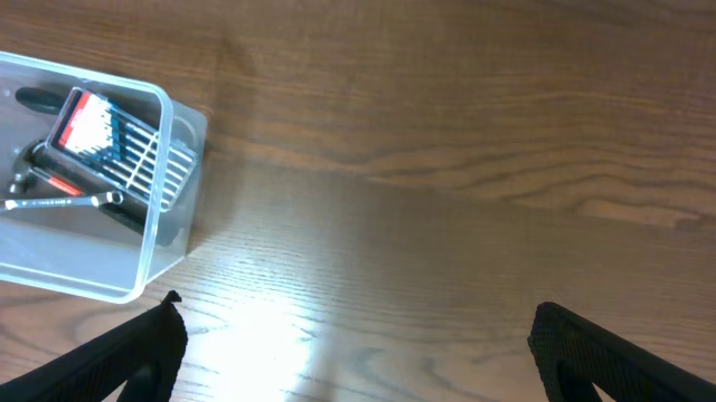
Prompt: The container at [73, 252]: left or right of the hand?
Response: left

Prompt: Along the gripper's axis, how far is the container at [73, 252] ahead of the jaws in inches? Roughly is fine.
Response: around 10 inches

